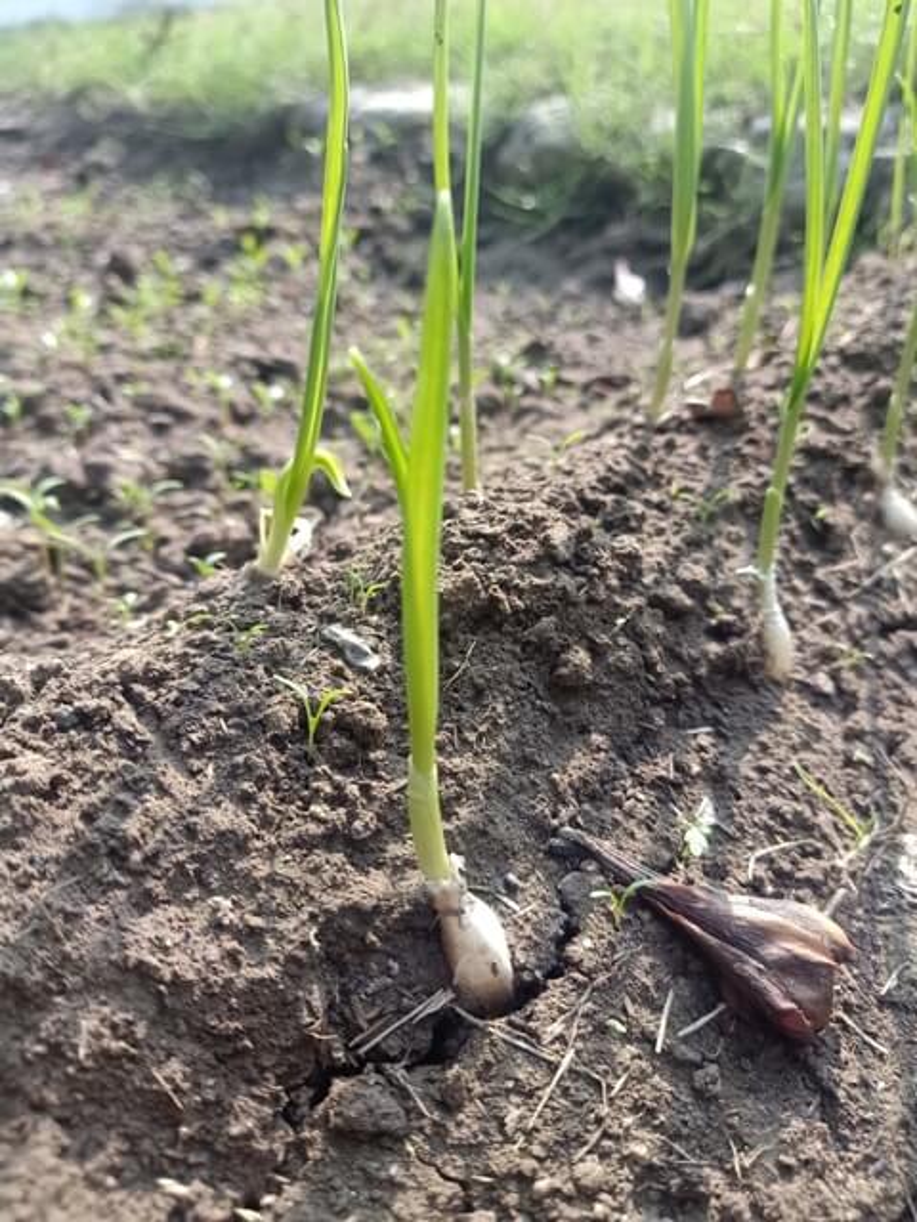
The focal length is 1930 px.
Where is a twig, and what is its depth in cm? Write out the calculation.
Location: (402, 1022)
Opposite edges: (352, 1051), (453, 993)
Size in pixels = √((453 − 352)² + (1051 − 993)²) = 116 px
True size ≈ 2.3 cm
Distance from the camera = focal length × true size ÷ size in pixels = 1930 × 2.3 ÷ 116 = 38.3 cm
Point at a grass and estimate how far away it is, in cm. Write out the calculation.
Location: (837, 806)
Opposite edges: (793, 764), (868, 837)
Size in pixels = √((868 − 793)² + (837 − 764)²) = 105 px
True size ≈ 2.3 cm
Distance from the camera = focal length × true size ÷ size in pixels = 1930 × 2.3 ÷ 105 = 42.3 cm
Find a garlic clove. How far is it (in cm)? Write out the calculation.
Location: (474, 948)
Opposite edges: (451, 881), (497, 1012)
Size in pixels = √((497 − 451)² + (1012 − 881)²) = 139 px
True size ≈ 2.7 cm
Distance from the camera = focal length × true size ÷ size in pixels = 1930 × 2.7 ÷ 139 = 37.5 cm
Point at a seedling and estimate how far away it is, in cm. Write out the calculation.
Location: (312, 705)
Opposite edges: (304, 684), (314, 753)
Size in pixels = √((314 − 304)² + (753 − 684)²) = 70 px
True size ≈ 1.4 cm
Distance from the camera = focal length × true size ÷ size in pixels = 1930 × 1.4 ÷ 70 = 38.6 cm
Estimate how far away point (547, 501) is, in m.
0.446
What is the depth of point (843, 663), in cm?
46.4
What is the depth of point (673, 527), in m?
0.468
